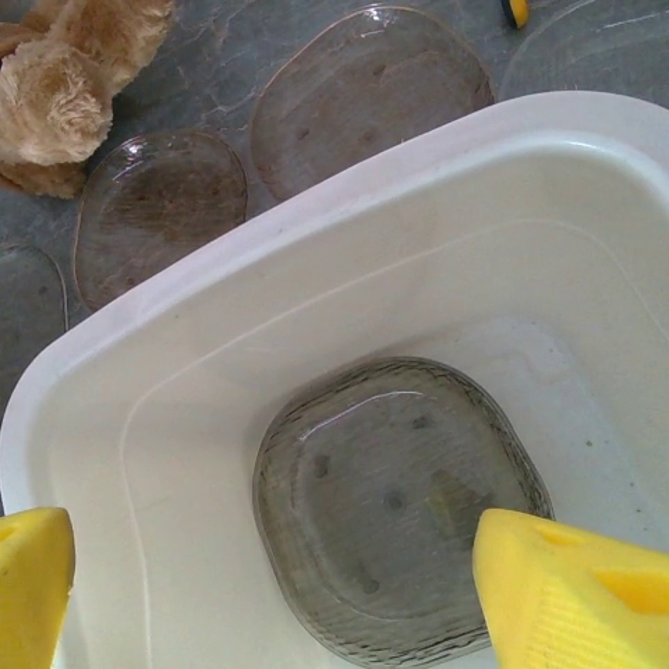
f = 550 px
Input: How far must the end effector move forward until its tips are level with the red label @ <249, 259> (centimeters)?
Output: No red label in this image.
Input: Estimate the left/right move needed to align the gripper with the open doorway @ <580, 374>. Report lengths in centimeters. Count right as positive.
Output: Not found.
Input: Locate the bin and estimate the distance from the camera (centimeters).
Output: <198, 363>, 22.2cm
